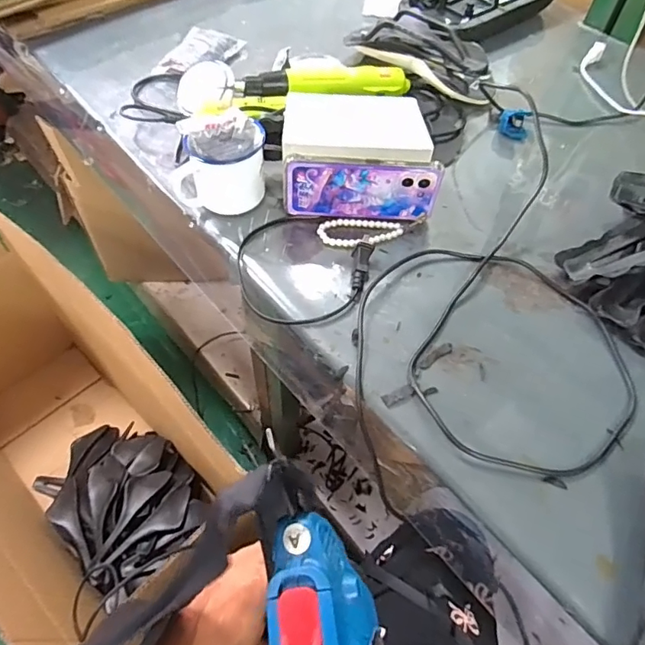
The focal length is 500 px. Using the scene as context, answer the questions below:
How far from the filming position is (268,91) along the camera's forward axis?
653 millimetres

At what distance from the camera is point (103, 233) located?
1181mm

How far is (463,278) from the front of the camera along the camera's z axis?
532mm

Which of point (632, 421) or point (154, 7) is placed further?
point (154, 7)

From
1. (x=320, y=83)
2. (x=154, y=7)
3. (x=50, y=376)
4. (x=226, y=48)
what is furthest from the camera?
(x=50, y=376)

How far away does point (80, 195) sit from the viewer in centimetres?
107.9

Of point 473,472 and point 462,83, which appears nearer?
point 473,472

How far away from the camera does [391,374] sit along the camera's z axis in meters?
0.470

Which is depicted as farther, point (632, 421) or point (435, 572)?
point (435, 572)

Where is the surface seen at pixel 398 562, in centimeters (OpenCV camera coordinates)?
(7.8, 25.2, 53.3)

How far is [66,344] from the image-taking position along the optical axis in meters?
1.358

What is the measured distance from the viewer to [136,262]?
128.8 cm

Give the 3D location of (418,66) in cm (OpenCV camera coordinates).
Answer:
(13.8, -37.3, 72.2)

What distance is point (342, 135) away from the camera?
0.532 metres

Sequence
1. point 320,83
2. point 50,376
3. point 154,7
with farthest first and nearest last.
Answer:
point 50,376 → point 154,7 → point 320,83

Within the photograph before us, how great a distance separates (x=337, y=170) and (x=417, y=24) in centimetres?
35.8

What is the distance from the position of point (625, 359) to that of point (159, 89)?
714 mm

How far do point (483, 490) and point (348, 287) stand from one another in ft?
0.757

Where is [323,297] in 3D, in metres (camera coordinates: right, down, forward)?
(0.000, -0.027, 0.520)

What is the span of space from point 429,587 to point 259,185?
460 mm

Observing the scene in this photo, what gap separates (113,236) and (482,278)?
0.966m

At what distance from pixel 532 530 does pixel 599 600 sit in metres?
0.061

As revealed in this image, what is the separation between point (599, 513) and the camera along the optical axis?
1.372ft
